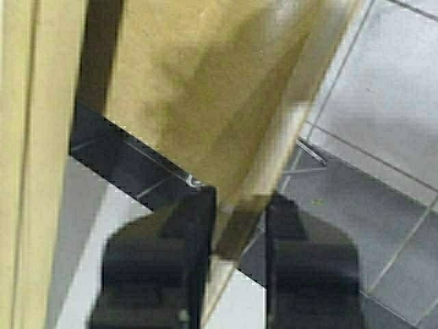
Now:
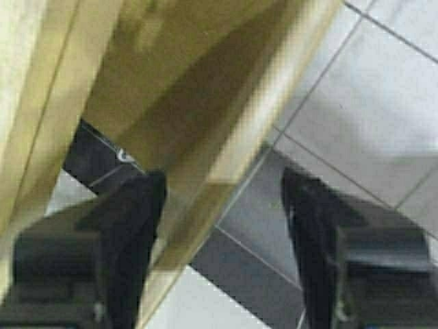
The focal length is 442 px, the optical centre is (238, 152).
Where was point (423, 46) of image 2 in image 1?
out of view
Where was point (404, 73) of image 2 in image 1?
out of view
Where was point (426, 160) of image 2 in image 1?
out of view
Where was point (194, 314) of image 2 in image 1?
out of view
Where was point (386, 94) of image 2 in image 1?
out of view
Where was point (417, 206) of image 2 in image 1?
out of view
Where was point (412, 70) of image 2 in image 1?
out of view
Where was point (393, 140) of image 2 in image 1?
out of view
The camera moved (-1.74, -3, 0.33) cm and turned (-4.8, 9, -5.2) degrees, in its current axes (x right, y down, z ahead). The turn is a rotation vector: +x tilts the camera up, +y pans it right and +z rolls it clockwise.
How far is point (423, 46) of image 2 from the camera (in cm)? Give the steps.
Same point in image 1: out of view, so can't triangulate
Depth ≈ 76.5 cm
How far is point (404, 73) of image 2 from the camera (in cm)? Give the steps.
Same point in image 1: out of view, so can't triangulate
Depth ≈ 79.0 cm
